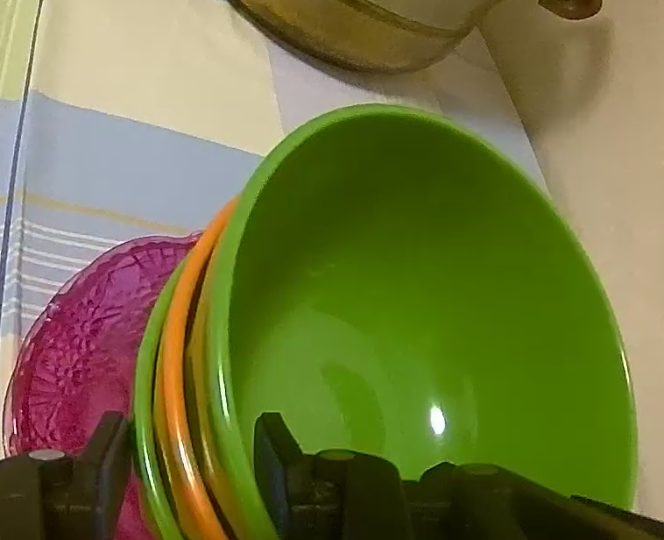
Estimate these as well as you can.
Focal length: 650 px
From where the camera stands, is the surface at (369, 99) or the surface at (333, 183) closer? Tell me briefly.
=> the surface at (333, 183)
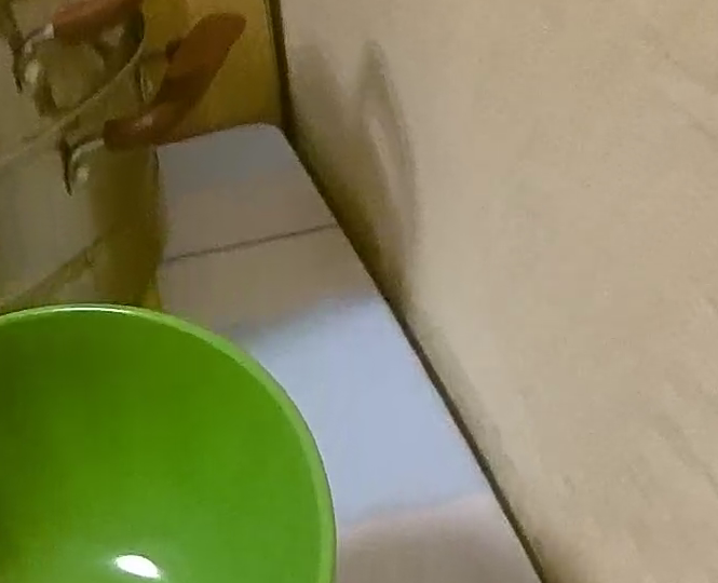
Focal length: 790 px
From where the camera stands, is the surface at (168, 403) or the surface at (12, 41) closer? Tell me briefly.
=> the surface at (168, 403)
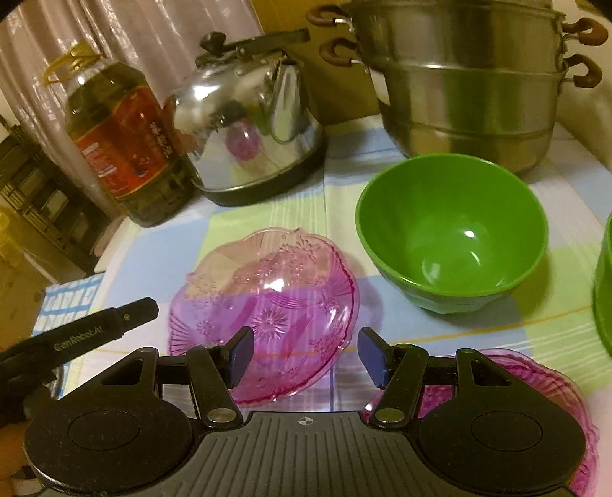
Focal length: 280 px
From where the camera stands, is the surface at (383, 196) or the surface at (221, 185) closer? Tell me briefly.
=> the surface at (383, 196)
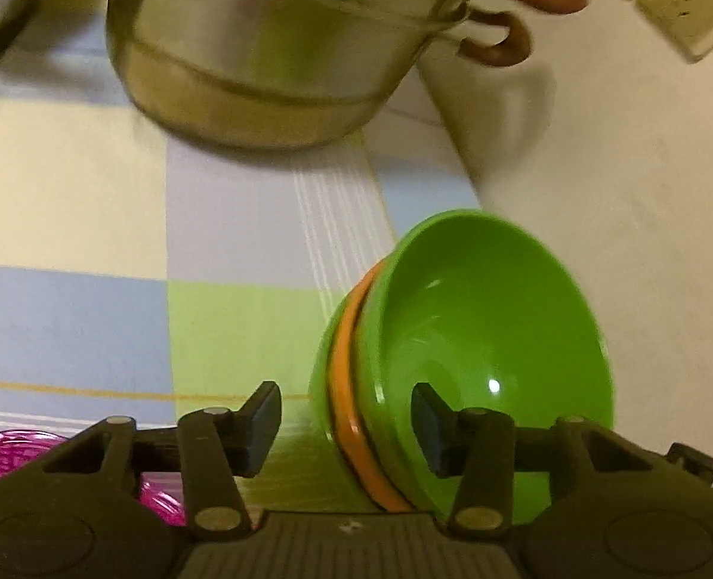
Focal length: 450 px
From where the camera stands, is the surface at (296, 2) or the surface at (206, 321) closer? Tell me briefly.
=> the surface at (296, 2)
